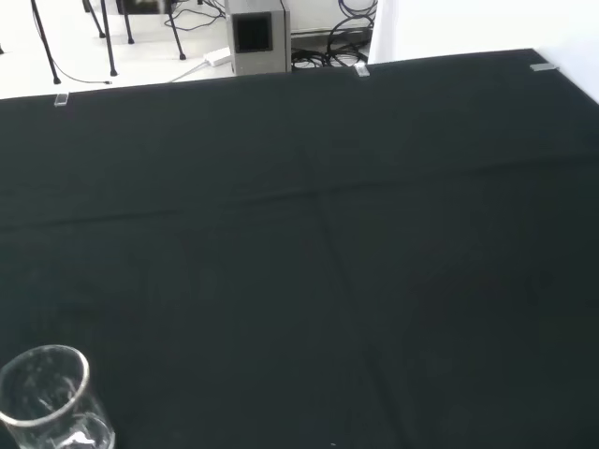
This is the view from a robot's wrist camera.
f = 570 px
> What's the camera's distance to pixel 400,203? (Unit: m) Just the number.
0.715
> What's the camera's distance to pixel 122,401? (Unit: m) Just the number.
0.504
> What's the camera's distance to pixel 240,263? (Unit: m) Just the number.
0.634
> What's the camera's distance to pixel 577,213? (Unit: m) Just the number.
0.700
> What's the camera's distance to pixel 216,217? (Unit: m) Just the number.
0.694
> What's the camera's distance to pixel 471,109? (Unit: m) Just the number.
0.892
